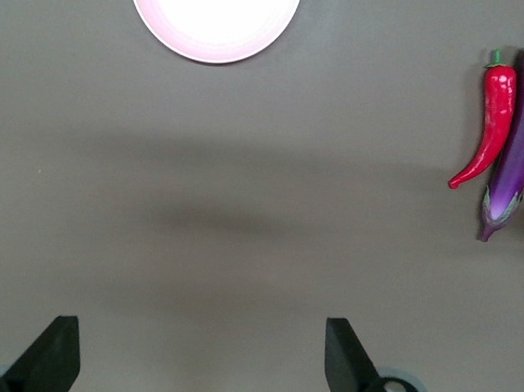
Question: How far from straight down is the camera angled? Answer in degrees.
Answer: 18

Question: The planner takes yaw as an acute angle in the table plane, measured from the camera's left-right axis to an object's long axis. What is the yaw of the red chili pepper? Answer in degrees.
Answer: 77

